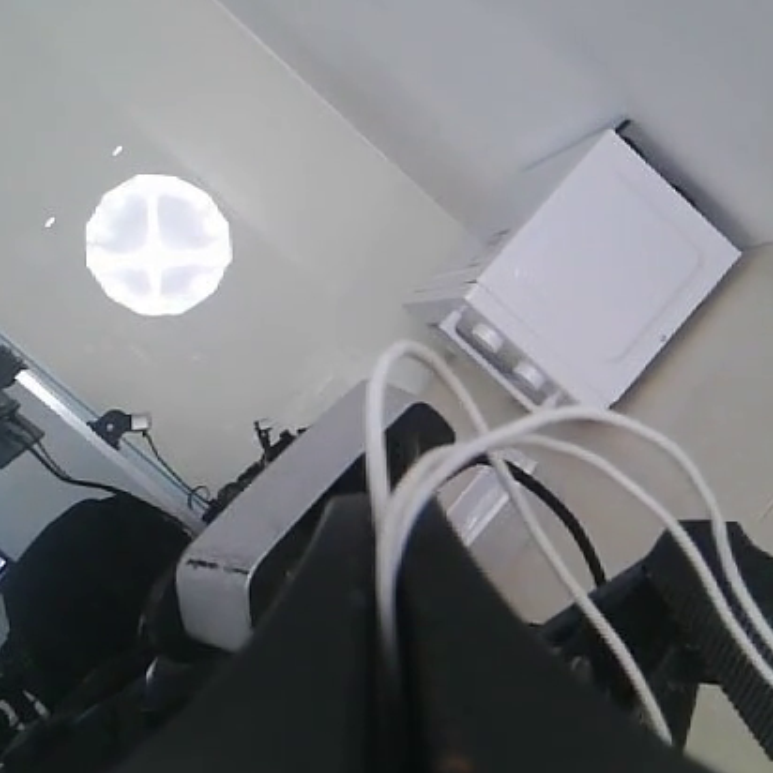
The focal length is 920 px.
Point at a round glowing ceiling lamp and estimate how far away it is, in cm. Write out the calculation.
Location: (160, 252)
Edge pixels: (94, 210), (221, 280)
Span in pixels = √((221 - 94)² + (280 - 210)²) = 145 px
Physical span ≈ 33.2 cm
Depth = focal length · physical span / span in pixels = 920 · 33.2 / 145 = 210.6 cm
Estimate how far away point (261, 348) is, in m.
2.223
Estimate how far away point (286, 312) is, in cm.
222.2
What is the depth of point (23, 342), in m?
2.159
